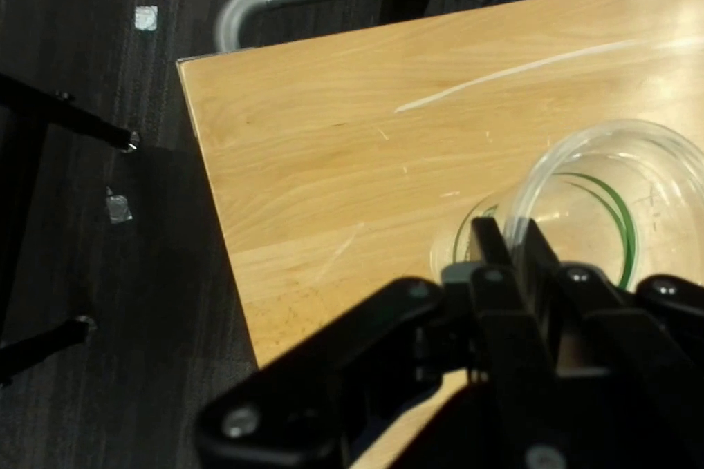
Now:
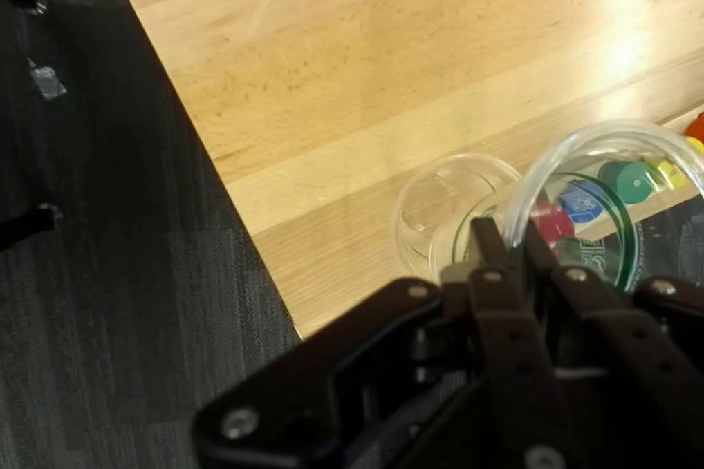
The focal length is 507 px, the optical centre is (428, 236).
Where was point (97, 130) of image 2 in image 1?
[149, 254]
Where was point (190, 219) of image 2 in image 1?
[213, 347]
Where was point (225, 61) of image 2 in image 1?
[289, 300]
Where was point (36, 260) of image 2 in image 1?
[60, 368]
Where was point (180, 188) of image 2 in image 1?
[210, 316]
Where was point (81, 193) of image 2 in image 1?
[119, 310]
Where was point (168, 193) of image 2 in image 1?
[198, 320]
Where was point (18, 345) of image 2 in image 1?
[15, 452]
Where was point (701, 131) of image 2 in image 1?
out of view
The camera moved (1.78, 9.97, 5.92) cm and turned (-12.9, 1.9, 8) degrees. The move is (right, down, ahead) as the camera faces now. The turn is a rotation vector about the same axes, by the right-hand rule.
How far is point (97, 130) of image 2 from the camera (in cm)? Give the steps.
Match in image 1: (149, 254)
Lens distortion: small
With the camera's turn undone = (149, 254) rotated by (12.9, -1.9, -8) degrees = (121, 180)
Shift in y = 180 - 130 = 50 px
Pixels from centre = 180 - 236 = -56 px
Depth = (focal length * move down - pixels from centre * move ahead) / shift = (507 * 9.97 - (-56) * 5.92) / 50 = (5054.79 - (-331.52)) / 50 = 5386.31 / 50 = 107.7 cm
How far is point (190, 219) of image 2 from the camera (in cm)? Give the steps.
Match in image 1: (213, 347)
Lens distortion: small
With the camera's turn undone = (213, 347) rotated by (12.9, -1.9, -8) degrees = (209, 262)
Shift in y = 262 - 219 = 43 px
Pixels from centre = 262 - 236 = 26 px
Depth = (focal length * move down - pixels from centre * move ahead) / shift = (507 * 9.97 - 26 * 5.92) / 43 = (5054.79 - 153.92) / 43 = 4900.87 / 43 = 114.0 cm
